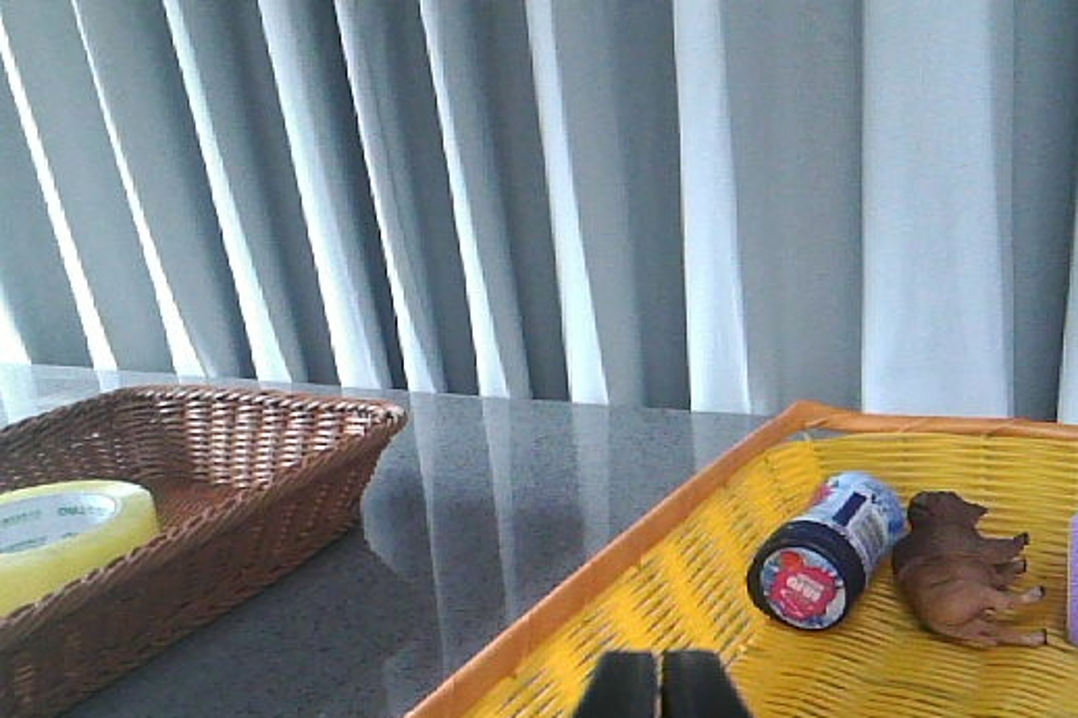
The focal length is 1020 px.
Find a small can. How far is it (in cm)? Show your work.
Position in the image: (814, 567)
Endpoints: (789, 521), (868, 580)
Size in the image = √((868 − 789)² + (580 − 521)²) = 99 px
Physical size ≈ 4.2 cm
Depth = focal length × physical size ÷ size in the image = 1020 × 4.2 ÷ 99 = 43.3 cm
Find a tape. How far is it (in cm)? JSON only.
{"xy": [61, 529], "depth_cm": 55.6}
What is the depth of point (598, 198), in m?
0.789
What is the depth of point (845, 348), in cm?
77.0
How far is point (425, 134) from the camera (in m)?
0.844
